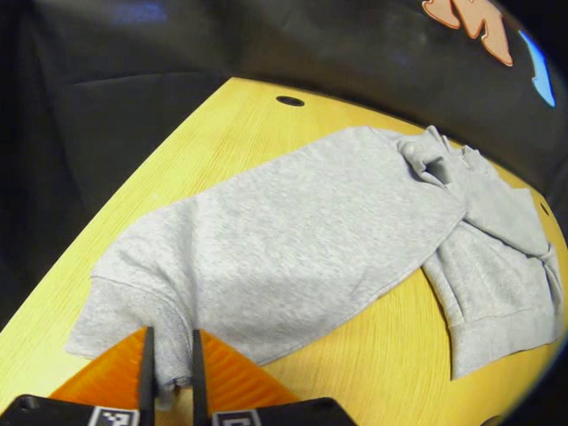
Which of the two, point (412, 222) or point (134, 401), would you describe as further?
point (412, 222)

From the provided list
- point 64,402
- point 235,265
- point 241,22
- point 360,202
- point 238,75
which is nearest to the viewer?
point 64,402

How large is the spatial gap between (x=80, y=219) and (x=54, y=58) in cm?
48.3

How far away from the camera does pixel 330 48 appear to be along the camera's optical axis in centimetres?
49.5

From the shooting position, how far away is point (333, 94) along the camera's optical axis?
0.581 metres

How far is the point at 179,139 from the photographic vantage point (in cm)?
30.9

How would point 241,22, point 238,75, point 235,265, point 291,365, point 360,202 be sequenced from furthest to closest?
point 238,75
point 241,22
point 360,202
point 235,265
point 291,365

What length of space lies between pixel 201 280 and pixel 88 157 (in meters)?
0.606

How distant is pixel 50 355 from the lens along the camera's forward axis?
0.313 ft

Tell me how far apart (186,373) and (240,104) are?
0.436 meters

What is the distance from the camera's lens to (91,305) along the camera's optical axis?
0.386 ft

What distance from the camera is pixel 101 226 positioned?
7.13 inches

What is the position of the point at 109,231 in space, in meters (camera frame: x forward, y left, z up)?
(0.180, 0.130, -0.016)

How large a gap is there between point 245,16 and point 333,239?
0.532m

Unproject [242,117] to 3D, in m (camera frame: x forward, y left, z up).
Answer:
(0.388, 0.052, 0.158)

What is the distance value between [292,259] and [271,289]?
1.21 inches

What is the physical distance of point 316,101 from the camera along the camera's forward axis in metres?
0.531

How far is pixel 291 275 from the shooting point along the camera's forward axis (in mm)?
175

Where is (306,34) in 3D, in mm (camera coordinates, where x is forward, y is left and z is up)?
(476, -90, 409)

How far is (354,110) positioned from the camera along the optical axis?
0.541 metres

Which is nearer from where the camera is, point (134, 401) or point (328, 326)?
point (134, 401)

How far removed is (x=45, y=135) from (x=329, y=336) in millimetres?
626

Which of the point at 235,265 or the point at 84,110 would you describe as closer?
the point at 235,265
